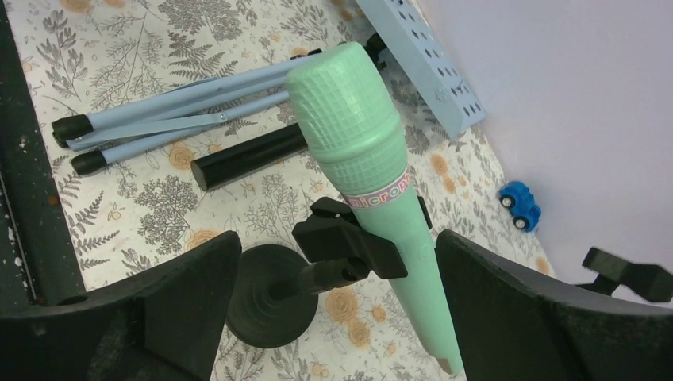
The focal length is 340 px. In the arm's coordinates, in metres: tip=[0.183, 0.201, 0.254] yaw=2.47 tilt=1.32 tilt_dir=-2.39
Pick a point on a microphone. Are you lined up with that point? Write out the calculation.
Microphone: pixel (340, 97)
Spot straight below the gripper: (221, 298)
Gap right in the image ≈ -0.016 m (measured in the arm's xy plane; from this camera angle, the point appears right of the landing spot)
Gap up in the image ≈ 0.046 m
Image right, in the arm's axes = (cos(yaw), sin(yaw)) = (cos(2.47), sin(2.47)) = (-0.783, 0.622)
Image up, in the arm's axes = (-sin(yaw), cos(yaw)) = (-0.622, -0.783)
Move = gap right × image right + gap up × image up = -0.016 × (-0.783, 0.622) + 0.046 × (-0.622, -0.783) = (-0.016, -0.046) m
Goal = tip + move = (0.183, 0.201) + (-0.016, -0.046) = (0.167, 0.155) m
Length of the move = √((-0.016)² + (-0.046)²) = 0.049 m
Lined up (within 0.02 m)? 0.049 ≥ 0.02, so no
